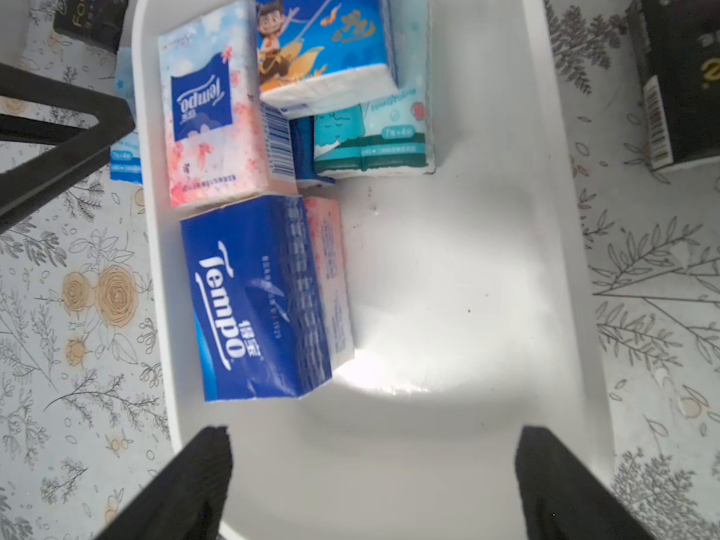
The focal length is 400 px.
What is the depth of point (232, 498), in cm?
16.8
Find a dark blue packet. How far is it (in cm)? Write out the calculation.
Location: (259, 298)
Opposite edges: (192, 309), (321, 291)
Span in the image = √((321 − 192)² + (309 − 291)²) = 130 px
True span ≈ 5.3 cm
Distance from the camera = focal length × true span ÷ span in the image = 400 × 5.3 ÷ 130 = 16.3 cm
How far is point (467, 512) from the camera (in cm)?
15.3
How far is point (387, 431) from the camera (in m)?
0.20
